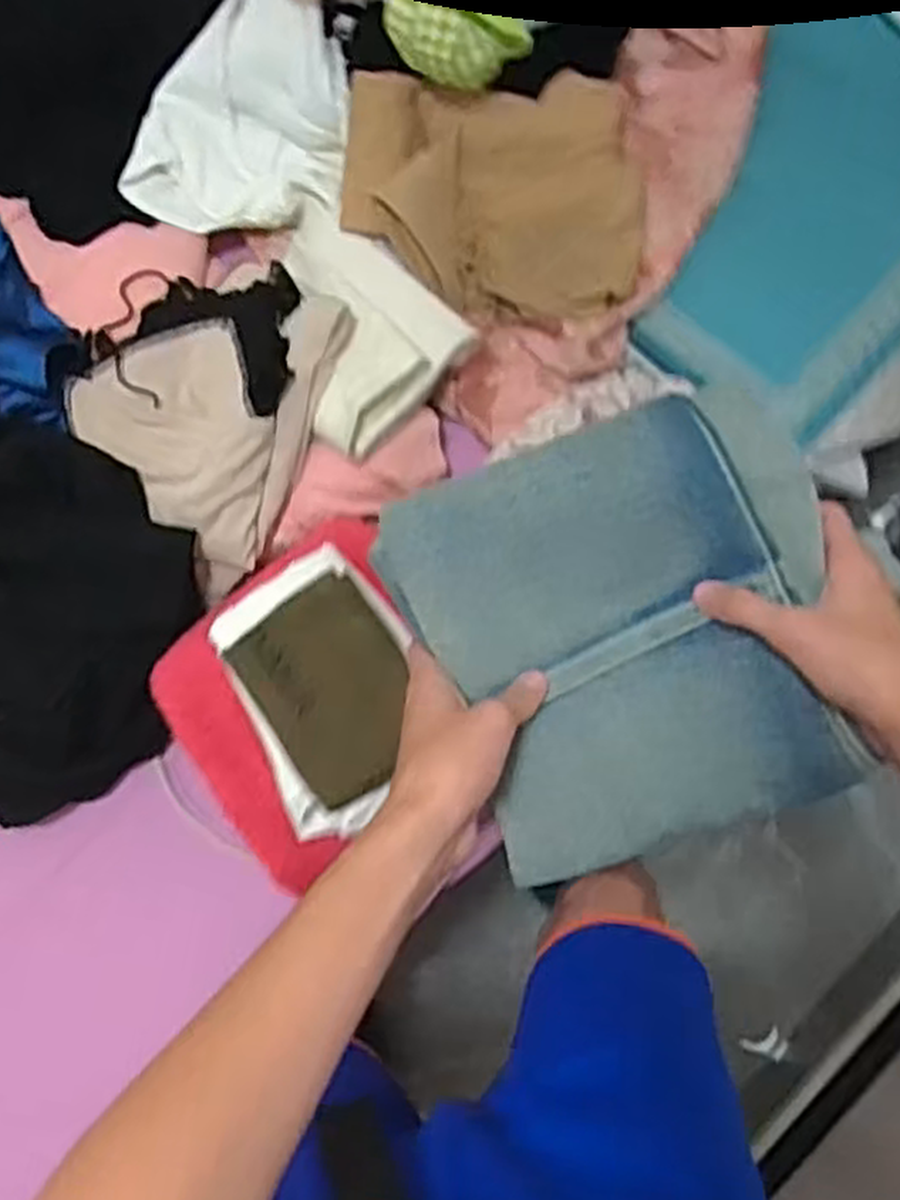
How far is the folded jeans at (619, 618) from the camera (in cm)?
51.5
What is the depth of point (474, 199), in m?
0.828
